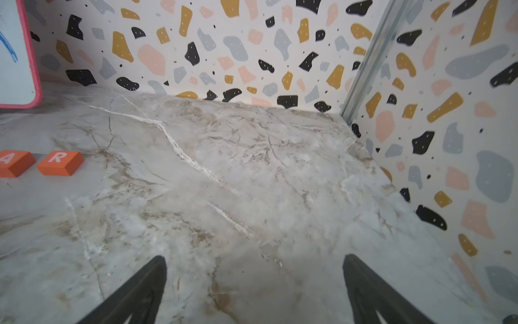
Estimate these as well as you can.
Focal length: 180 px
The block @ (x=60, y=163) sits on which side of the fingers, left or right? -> Left
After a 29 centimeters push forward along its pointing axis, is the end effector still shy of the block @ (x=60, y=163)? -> No
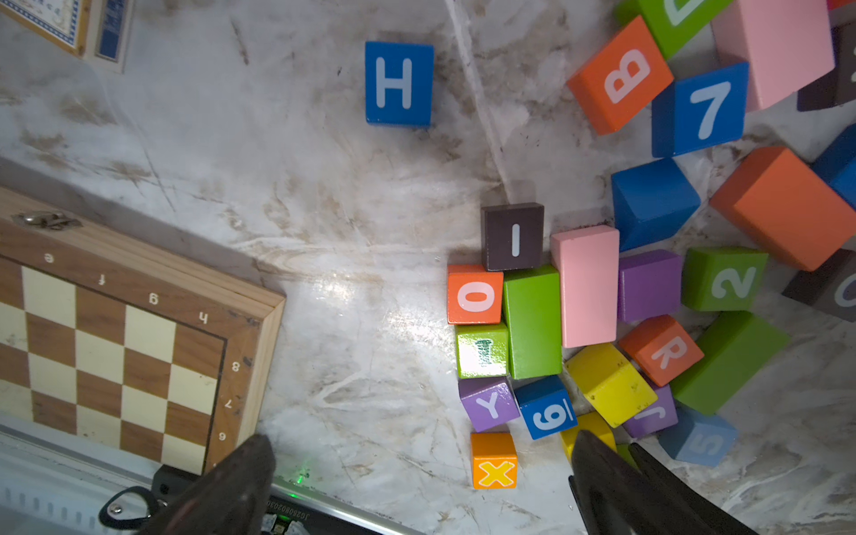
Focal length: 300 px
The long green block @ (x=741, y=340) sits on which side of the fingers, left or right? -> Right
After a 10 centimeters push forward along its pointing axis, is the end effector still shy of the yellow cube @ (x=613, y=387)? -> No
